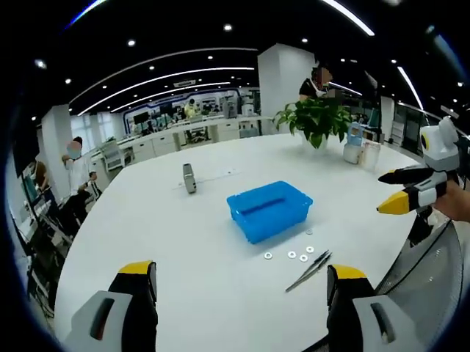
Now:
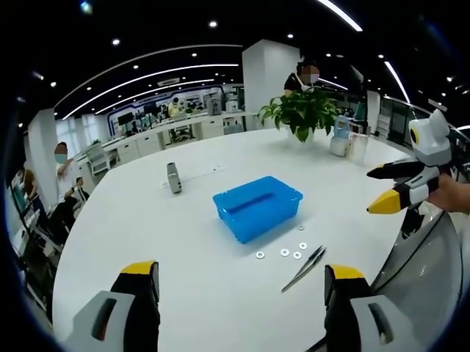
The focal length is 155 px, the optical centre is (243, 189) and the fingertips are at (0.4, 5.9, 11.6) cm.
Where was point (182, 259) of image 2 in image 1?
[192, 257]
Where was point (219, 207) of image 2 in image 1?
[232, 209]
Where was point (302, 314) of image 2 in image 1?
[304, 315]
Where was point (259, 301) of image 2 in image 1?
[264, 300]
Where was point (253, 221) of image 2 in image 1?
[264, 223]
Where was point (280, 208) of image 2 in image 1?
[290, 212]
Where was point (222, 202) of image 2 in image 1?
[235, 204]
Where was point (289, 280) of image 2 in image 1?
[293, 281]
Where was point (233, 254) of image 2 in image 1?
[243, 254]
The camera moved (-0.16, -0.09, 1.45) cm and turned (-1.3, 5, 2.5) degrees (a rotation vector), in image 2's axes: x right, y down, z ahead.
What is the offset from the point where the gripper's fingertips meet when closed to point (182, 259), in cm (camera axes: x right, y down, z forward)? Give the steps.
Match in image 1: (192, 257)
Lens distortion: too large to triangulate
Depth ≈ 26.2 cm
Right of the camera ≈ -11.9 cm
Down from the camera ≈ 13.6 cm
Offset = (right, down, depth) − fingertips = (-11.9, 13.6, 26.2) − (0.4, 5.9, 11.6) = (-12.3, 7.7, 14.6) cm
Between the fingers? no
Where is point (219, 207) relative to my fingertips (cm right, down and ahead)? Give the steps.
Match in image 1: (232, 209)
Lens distortion: small
With the camera's turn undone = (232, 209) rotated by (1.3, -5, -2.5) degrees = (219, 206)
Shift in y = 206 − 207 = -1 px, too small to triangulate
Depth ≈ 31.2 cm
Right of the camera ≈ -5.1 cm
Down from the camera ≈ 3.8 cm
Offset = (right, down, depth) − fingertips = (-5.1, 3.8, 31.2) − (0.4, 5.9, 11.6) = (-5.5, -2.1, 19.6) cm
Between the fingers? no
